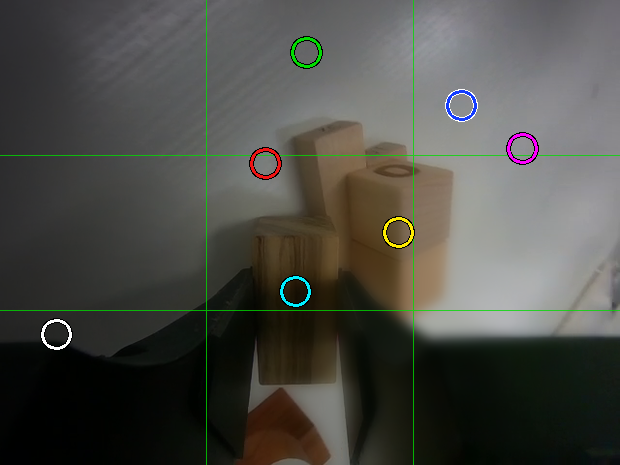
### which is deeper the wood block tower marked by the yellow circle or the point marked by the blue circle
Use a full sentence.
Of the wood block tower marked by the yellow circle and the point marked by the blue circle, the more remote from the camera is the point marked by the blue circle.

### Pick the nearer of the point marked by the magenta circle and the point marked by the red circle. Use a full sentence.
Between the point marked by the magenta circle and the point marked by the red circle, the one closer to the camera is the point marked by the red circle.

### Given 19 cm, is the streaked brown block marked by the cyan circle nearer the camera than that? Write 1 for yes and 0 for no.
1

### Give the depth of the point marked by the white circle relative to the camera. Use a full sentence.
From the lens, the point marked by the white circle is about 12.1 cm away.

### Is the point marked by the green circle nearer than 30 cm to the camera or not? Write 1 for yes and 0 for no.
1

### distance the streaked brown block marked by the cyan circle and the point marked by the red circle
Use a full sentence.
The real-world distance between the streaked brown block marked by the cyan circle and the point marked by the red circle is approximately 5.1 cm.

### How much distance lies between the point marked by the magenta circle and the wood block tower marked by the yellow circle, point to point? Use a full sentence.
Between the point marked by the magenta circle and the wood block tower marked by the yellow circle, the distance is 16.6 cm.

